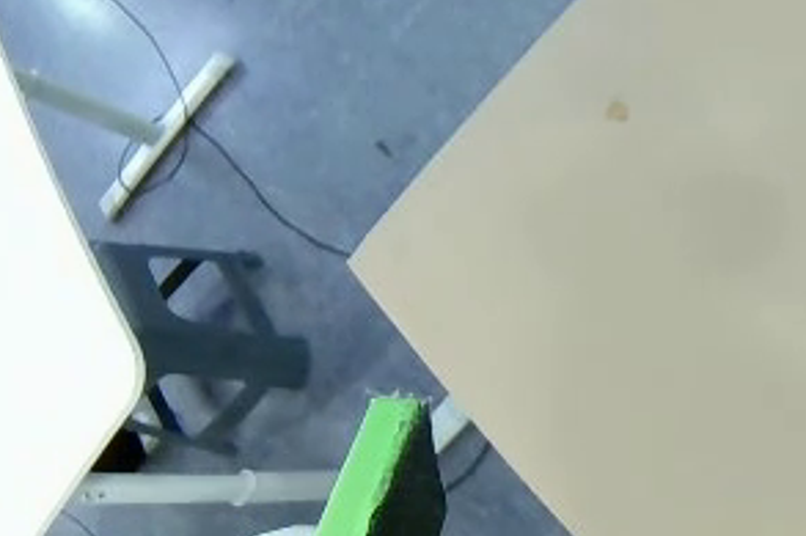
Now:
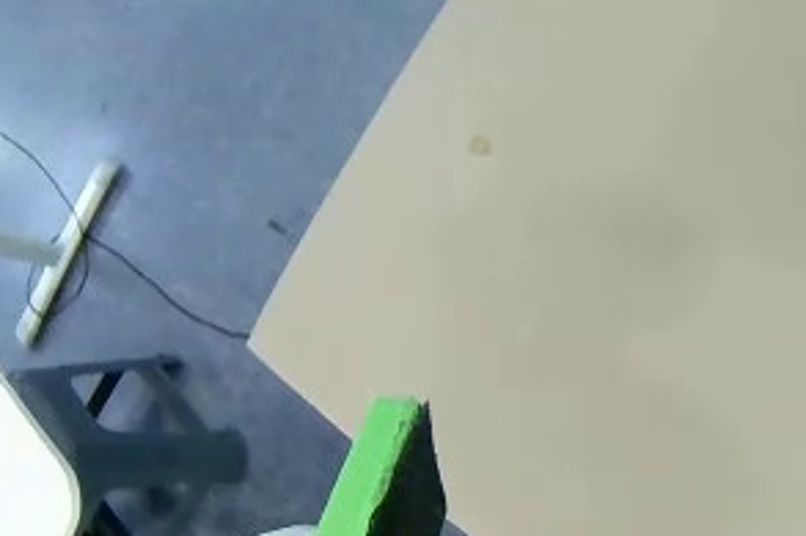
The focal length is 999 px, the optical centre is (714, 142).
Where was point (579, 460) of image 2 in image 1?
[657, 438]
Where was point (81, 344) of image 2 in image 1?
[164, 227]
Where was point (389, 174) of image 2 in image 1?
[521, 122]
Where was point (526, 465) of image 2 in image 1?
[604, 433]
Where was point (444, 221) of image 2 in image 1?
[568, 178]
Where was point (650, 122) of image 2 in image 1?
[792, 120]
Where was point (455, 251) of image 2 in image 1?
[574, 210]
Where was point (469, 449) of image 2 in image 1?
[549, 406]
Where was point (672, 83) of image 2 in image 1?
out of view
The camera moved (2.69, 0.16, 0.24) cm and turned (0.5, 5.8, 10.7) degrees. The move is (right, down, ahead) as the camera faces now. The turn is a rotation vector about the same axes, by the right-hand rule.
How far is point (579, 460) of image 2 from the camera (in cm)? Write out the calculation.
Match in image 1: (657, 438)
Lens distortion: too large to triangulate
Depth ≈ 70.4 cm
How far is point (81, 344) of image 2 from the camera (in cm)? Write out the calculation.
Match in image 1: (164, 227)
Lens distortion: too large to triangulate
Depth ≈ 189.9 cm
